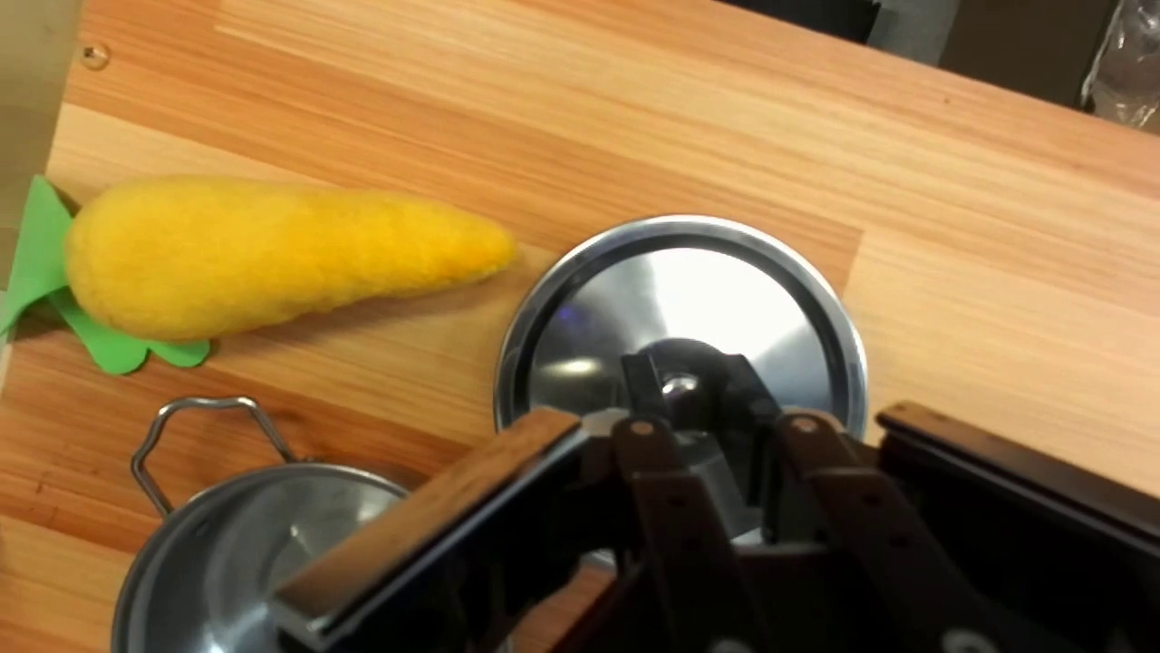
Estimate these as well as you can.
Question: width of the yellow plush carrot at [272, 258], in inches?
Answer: 1.3 inches or so.

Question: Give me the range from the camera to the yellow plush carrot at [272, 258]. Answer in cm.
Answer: Approximately 15.8 centimeters.

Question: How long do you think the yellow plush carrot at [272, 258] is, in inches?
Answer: I'd put the yellow plush carrot at [272, 258] at 4.0 inches.

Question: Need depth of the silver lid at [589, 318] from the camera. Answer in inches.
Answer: Close to 7.1 inches.

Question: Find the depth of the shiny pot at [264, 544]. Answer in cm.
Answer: Roughly 18.7 centimeters from the viewpoint.

